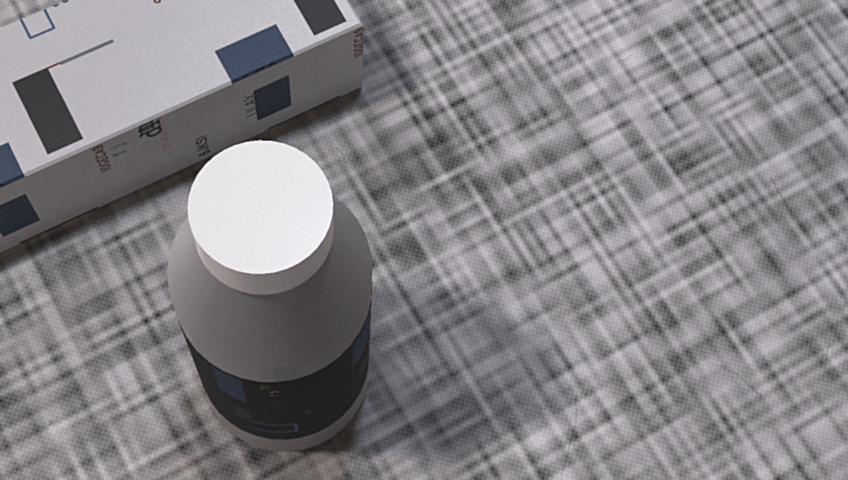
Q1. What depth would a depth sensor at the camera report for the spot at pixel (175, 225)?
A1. 41.3cm

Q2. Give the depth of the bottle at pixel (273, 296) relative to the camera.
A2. 29.3cm

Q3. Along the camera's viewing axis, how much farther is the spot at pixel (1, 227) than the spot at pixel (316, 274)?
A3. 9.7cm

